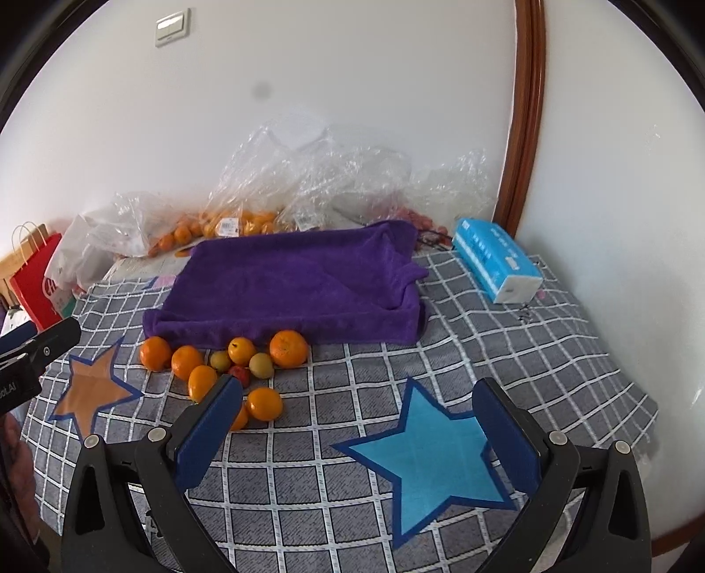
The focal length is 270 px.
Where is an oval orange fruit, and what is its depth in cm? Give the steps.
Position in the image: (287, 347)
Edges: (269, 349), (308, 349)
Apparent size = 308 - 269 = 39 px
Real size ≈ 4.1 cm
Depth = focal length · real size / apparent size = 270 · 4.1 / 39 = 28.4 cm
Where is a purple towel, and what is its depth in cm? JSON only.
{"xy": [326, 285], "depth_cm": 38.3}
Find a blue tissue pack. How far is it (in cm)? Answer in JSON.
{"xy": [510, 279], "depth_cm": 33.0}
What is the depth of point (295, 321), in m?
0.290
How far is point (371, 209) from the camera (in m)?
0.465
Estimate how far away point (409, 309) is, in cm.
30.6
